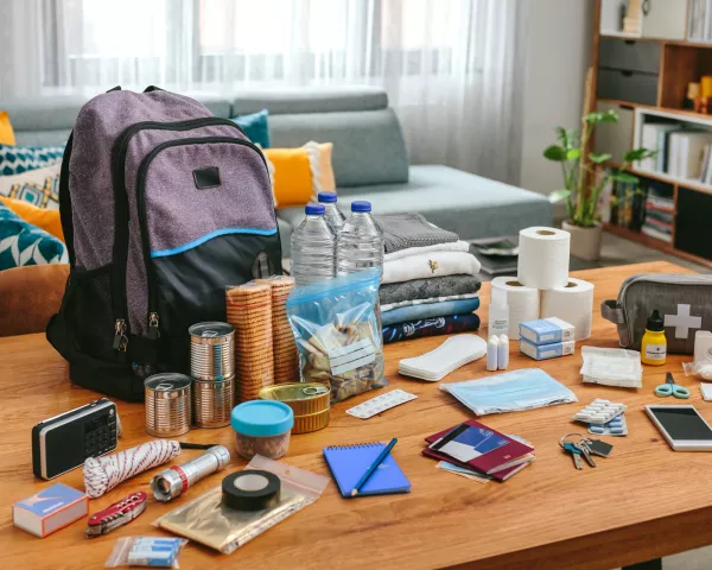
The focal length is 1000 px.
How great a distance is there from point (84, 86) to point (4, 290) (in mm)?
2704

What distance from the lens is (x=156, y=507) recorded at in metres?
1.25

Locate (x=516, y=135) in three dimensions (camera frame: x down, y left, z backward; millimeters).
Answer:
(-792, -855, -5320)

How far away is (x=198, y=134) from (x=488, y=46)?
3751 millimetres

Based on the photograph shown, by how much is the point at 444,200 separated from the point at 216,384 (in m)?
2.80

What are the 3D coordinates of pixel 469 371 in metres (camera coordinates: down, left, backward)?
(0.15, -0.19, -1.71)

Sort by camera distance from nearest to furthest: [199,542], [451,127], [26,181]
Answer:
1. [199,542]
2. [26,181]
3. [451,127]

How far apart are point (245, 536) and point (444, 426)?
0.42 metres

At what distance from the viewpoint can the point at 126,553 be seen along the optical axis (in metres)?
1.13

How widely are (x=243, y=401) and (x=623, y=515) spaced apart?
1.87ft

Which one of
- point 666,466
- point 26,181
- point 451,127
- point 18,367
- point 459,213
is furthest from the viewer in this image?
point 451,127

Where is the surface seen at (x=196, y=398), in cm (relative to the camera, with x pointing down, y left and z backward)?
(16, 23, -145)

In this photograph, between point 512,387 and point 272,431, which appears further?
point 512,387

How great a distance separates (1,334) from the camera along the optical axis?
75.5 inches

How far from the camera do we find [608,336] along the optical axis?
1.87 m

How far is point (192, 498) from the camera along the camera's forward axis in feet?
4.16

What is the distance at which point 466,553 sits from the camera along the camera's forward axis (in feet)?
3.79

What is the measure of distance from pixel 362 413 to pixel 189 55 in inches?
131

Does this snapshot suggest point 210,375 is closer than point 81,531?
No

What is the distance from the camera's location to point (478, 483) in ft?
4.33

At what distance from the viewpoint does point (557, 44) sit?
535cm

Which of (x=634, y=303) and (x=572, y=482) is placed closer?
(x=572, y=482)

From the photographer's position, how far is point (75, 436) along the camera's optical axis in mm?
1335
